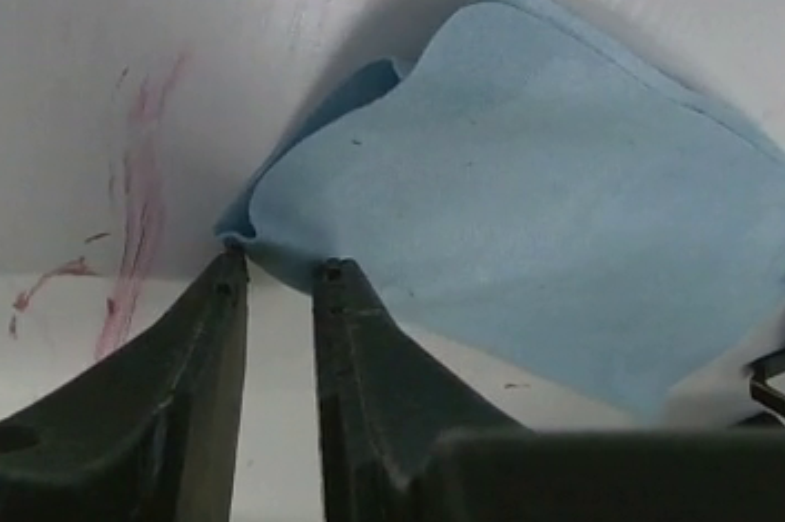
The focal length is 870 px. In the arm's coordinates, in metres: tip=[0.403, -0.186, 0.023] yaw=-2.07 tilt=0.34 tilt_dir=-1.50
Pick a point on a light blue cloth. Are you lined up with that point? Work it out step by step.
Light blue cloth: at (572, 214)
Where the gripper would land: (283, 265)
Offset right in the picture: about 0.055 m
Offset up in the picture: about -0.001 m
Picture right, in the arm's axes = (cos(yaw), sin(yaw)) = (cos(-2.07), sin(-2.07)) = (-0.479, -0.878)
Picture up, in the arm's axes = (-sin(yaw), cos(yaw)) = (0.878, -0.479)
Move = offset right * picture right + offset up * picture up = 0.055 * (-0.479, -0.878) + (-0.001) * (0.878, -0.479) = (-0.027, -0.048) m
New position = tip + move = (0.403, -0.186) + (-0.027, -0.048) = (0.376, -0.234) m
Distance to move = sqrt((-0.027)^2 + (-0.048)^2) = 0.055 m
Lined up (within 0.02 m)? 0.055 >= 0.02, so no
